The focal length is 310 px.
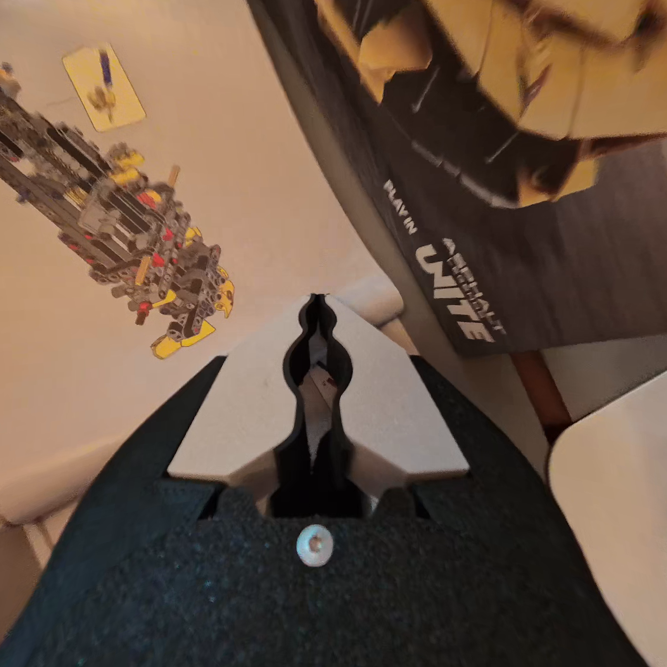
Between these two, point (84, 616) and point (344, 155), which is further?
point (344, 155)

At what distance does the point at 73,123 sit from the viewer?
0.489 feet

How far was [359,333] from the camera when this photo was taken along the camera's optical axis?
4.19 inches

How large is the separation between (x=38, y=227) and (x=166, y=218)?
0.056m

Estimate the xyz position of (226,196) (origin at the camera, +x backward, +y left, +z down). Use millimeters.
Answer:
(-150, 53, -67)

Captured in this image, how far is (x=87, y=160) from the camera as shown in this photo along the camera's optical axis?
147 millimetres

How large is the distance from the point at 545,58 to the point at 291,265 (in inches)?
4.09

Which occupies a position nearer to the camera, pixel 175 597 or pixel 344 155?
pixel 175 597

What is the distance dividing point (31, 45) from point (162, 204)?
0.358ft

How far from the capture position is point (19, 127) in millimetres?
144

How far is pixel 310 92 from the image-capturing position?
17.5cm

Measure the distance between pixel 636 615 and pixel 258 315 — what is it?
0.258 m

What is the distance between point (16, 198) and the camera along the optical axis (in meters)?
0.139

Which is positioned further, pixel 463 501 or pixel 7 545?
pixel 7 545

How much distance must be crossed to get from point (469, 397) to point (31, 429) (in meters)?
0.203

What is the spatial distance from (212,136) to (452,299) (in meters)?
0.149

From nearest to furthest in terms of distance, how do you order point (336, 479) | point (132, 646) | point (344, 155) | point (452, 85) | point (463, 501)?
point (132, 646) < point (463, 501) < point (452, 85) < point (336, 479) < point (344, 155)

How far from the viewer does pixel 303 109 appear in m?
0.173

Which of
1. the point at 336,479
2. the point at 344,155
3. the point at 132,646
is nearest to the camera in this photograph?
the point at 132,646

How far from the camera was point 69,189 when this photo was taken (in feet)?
0.470

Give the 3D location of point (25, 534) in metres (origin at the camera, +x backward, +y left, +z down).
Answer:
(-0.127, 0.130, 0.085)

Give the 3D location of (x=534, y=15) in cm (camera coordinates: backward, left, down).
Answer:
(-8.0, -5.0, -8.0)

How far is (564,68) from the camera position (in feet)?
0.262
